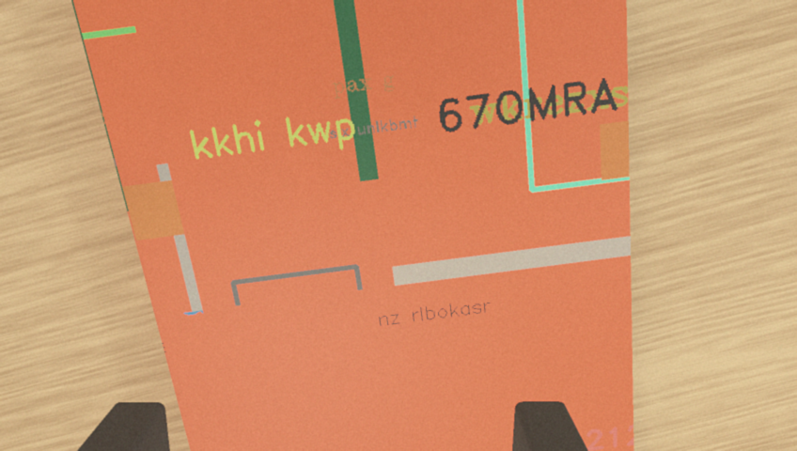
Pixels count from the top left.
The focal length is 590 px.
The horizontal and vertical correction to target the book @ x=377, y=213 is 0.5 cm right and 2.2 cm up.
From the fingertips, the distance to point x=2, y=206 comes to 18.0 cm.
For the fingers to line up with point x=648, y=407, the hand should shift 12.1 cm right.
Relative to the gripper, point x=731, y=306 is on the right.
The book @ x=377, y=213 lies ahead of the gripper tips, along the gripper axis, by 8.8 cm.
